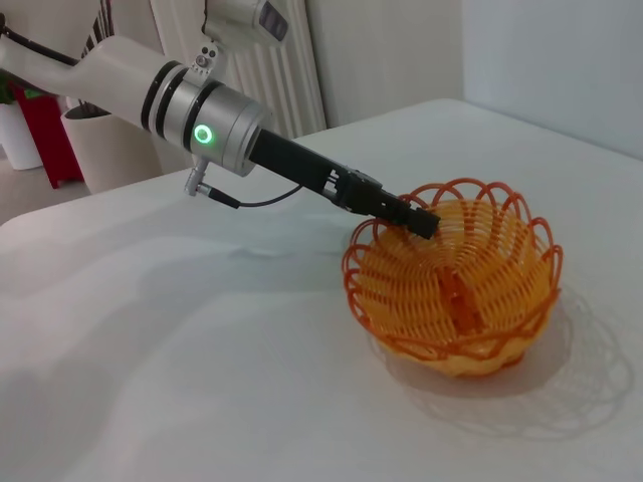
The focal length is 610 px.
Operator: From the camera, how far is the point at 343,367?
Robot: The depth is 36.5 cm.
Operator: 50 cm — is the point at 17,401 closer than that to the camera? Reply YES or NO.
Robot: YES
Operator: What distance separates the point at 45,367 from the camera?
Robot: Approximately 41.9 cm.
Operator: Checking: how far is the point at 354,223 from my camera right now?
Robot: Maybe 53.6 cm.
